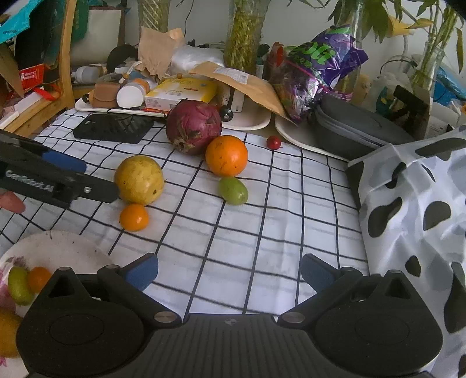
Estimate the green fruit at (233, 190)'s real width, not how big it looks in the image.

Around 3.2 cm.

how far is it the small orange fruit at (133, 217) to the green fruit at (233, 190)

Around 11.0 cm.

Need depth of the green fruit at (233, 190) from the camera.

Around 23.9 cm.

